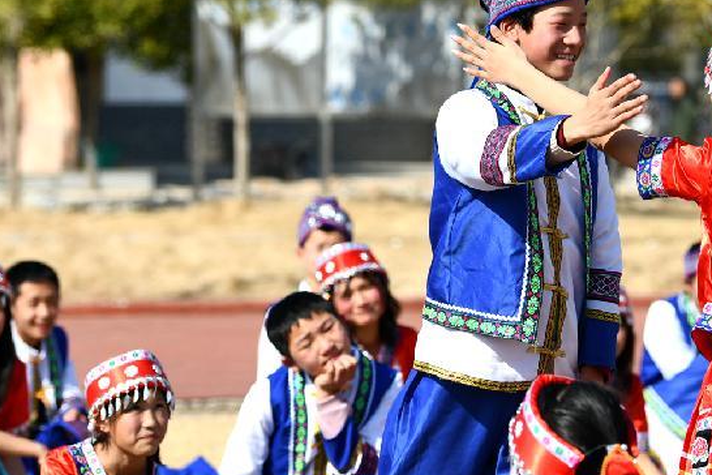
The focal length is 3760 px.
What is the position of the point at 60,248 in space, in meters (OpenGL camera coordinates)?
(-2.94, -0.11, -37.45)

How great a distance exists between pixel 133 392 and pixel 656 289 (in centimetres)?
2143

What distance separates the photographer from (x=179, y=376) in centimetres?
2404

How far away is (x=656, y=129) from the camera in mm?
57329

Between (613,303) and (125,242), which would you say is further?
(125,242)

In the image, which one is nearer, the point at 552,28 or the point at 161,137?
the point at 552,28

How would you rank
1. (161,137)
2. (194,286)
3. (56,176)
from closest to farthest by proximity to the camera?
(194,286) → (56,176) → (161,137)

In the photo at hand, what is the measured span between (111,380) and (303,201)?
123ft

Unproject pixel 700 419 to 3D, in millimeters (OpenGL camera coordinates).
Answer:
(800, -422, -8705)

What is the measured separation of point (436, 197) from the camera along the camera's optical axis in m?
9.32

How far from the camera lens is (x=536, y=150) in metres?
8.57

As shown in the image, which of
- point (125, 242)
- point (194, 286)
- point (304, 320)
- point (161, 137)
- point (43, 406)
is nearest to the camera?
point (304, 320)

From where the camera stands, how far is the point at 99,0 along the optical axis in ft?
166

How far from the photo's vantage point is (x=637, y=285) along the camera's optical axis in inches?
1254

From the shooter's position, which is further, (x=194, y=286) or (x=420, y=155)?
(x=420, y=155)

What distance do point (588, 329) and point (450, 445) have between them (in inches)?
20.9

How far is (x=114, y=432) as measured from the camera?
408 inches

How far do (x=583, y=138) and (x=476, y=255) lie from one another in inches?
32.9

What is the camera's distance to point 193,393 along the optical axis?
2260 centimetres

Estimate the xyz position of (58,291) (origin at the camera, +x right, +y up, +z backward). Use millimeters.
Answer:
(-1115, -202, -14075)

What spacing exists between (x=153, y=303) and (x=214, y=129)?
34757mm

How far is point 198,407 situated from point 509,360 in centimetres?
1223

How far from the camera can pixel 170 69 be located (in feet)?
203
